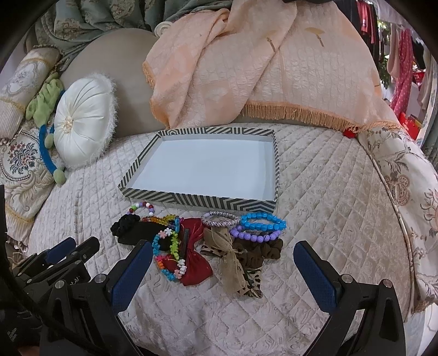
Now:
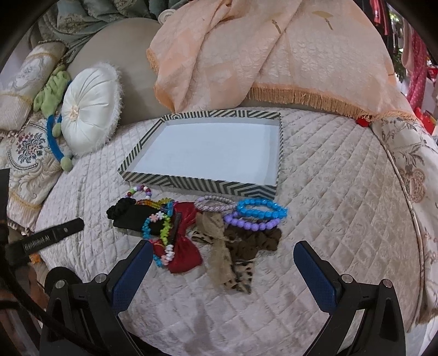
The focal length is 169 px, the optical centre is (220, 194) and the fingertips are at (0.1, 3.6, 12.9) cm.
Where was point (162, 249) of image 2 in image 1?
[174, 264]
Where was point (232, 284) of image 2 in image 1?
[245, 291]
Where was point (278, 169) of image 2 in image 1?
[276, 185]
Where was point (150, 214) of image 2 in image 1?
[159, 230]
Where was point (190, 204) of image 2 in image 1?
[197, 220]
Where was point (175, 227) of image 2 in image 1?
[184, 243]
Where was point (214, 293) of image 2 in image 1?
[227, 301]
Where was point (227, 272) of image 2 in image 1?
[241, 280]
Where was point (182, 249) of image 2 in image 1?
[193, 263]
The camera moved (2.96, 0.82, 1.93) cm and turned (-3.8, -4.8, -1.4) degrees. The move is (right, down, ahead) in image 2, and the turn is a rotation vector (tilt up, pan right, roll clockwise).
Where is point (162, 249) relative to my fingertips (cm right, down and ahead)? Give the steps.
Match in image 1: (174, 264)
Lens distortion: small
Without the rotation = (174, 264) rotated by (3.8, 4.8, 1.4) degrees = (188, 249)
Shift in x = 188 - 162 = 26 px
Pixels from centre = 188 - 220 = -32 px
Depth = (focal length * move right - pixels from centre * move ahead) / shift = (169 * 2.96 - (-32) * 1.93) / 26 = (500.24 - (-61.76)) / 26 = 562 / 26 = 21.6 cm
Right of the camera ~ -8.0 cm
Down from the camera ~ 7.6 cm
Offset = (right, down, depth) - fingertips = (-8.0, 7.6, 21.6) - (0.1, 3.6, 12.9) = (-8.1, 4.0, 8.7) cm
If I closed now, would that point be between the fingertips? no
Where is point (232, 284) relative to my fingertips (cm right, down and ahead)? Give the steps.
Match in image 1: (245, 291)
Lens distortion: too large to triangulate
Depth by eye ~ 16.5 cm
Right of the camera ~ 1.3 cm
Down from the camera ~ 9.8 cm
Offset = (right, down, depth) - fingertips = (1.3, 9.8, 16.5) - (0.1, 3.6, 12.9) = (1.2, 6.2, 3.6) cm
If I closed now, would that point be between the fingertips? no
